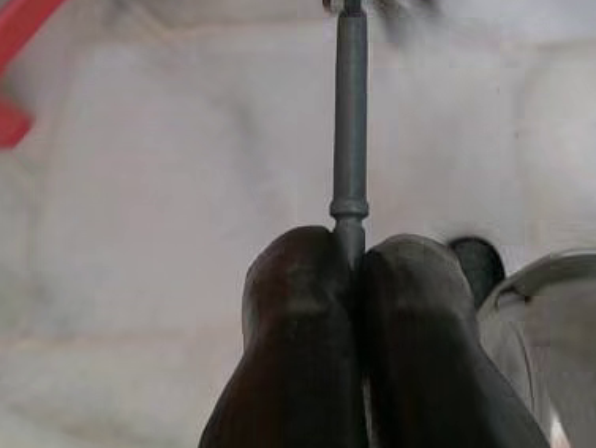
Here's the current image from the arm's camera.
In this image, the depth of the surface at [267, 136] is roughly 63.6 cm.
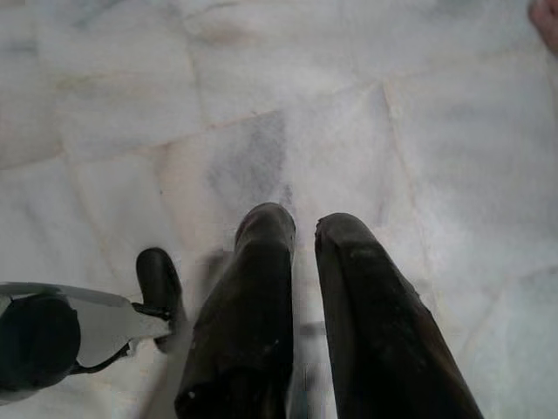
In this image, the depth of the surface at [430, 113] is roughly 62.8 cm.
